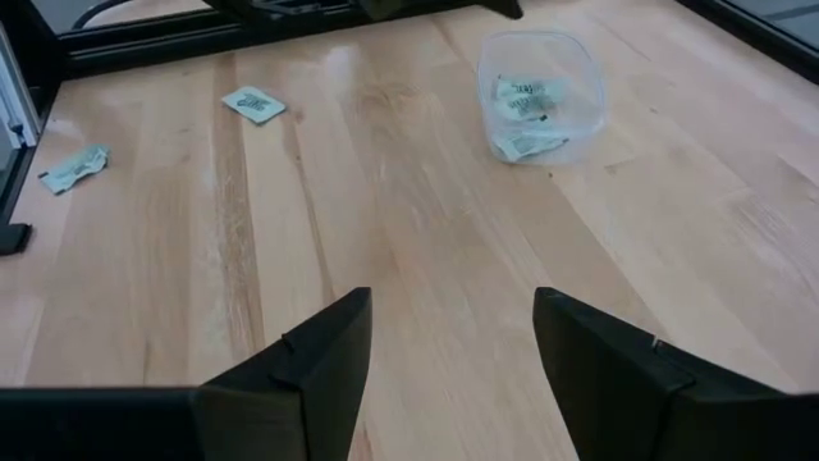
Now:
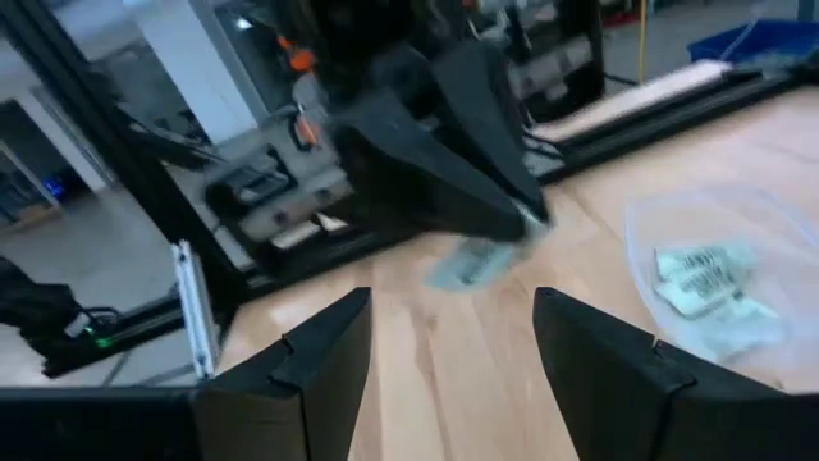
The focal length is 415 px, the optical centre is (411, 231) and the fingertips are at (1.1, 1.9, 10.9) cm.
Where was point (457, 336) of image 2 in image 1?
[323, 132]
